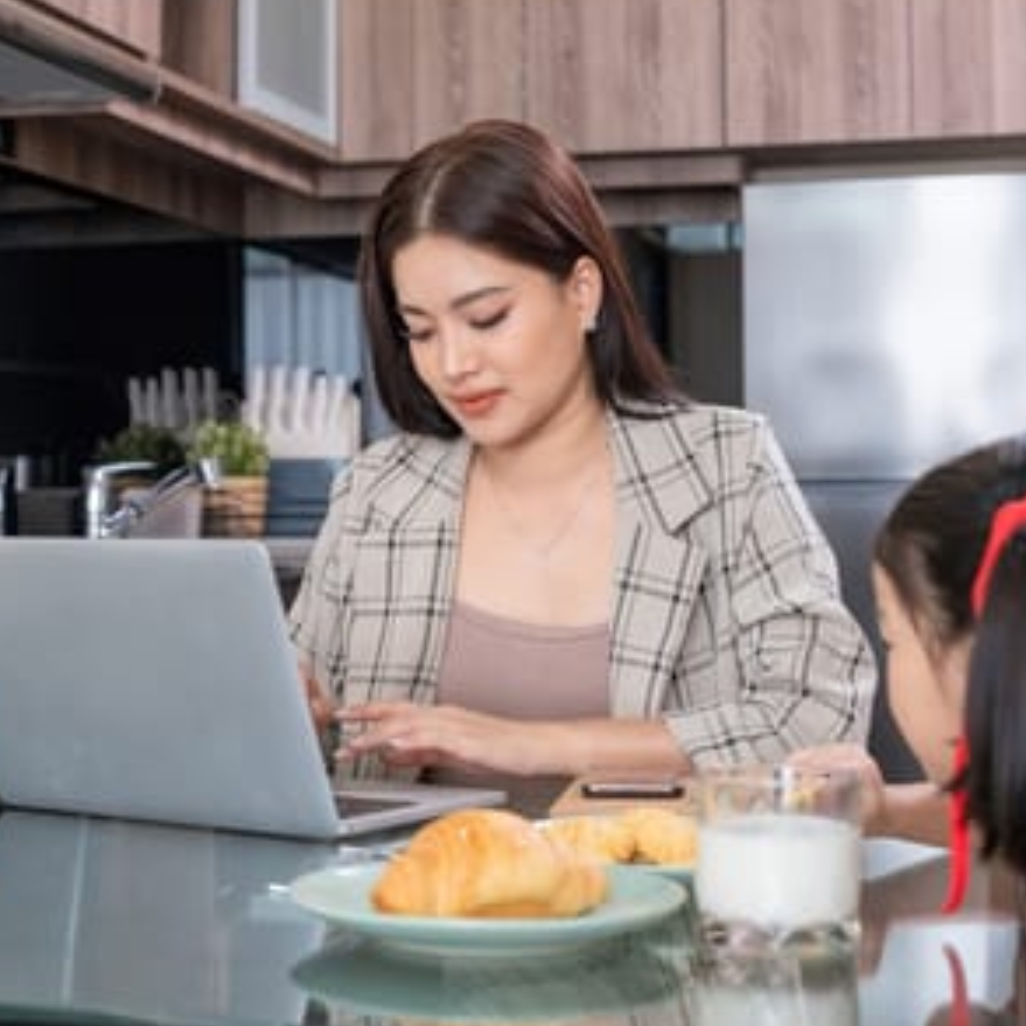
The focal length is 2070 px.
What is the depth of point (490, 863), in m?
1.000
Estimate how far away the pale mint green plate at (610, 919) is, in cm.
97.6
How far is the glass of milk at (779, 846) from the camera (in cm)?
100.2
